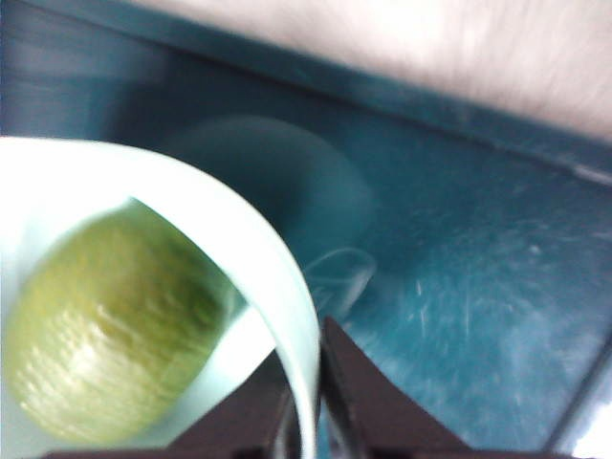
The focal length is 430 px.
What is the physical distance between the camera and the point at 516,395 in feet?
0.496

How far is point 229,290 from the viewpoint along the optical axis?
12.4 centimetres

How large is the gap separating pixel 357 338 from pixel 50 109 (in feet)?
0.467

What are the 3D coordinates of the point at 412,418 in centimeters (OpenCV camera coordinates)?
(1.7, 3.2, 7.3)

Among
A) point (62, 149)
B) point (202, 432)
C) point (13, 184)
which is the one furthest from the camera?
point (13, 184)

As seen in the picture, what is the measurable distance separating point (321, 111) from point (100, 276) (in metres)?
0.082

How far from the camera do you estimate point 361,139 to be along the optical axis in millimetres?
140

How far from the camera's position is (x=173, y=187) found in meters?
0.101

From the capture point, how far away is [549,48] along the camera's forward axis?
4.99 inches

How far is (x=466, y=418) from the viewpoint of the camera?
0.515ft

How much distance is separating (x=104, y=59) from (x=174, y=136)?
0.036 metres

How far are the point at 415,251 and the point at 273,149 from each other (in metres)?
0.060

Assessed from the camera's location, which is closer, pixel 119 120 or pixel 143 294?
pixel 143 294

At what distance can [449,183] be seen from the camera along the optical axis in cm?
13.8

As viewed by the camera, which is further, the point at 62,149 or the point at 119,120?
the point at 119,120

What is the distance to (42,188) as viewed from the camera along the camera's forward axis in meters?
0.120

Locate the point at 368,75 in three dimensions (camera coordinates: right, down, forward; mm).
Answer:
(17, -48, 134)

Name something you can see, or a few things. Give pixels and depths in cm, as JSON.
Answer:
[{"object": "avocado", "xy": [106, 336], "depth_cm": 10.4}, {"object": "bowl", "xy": [239, 239], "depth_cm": 10.3}]
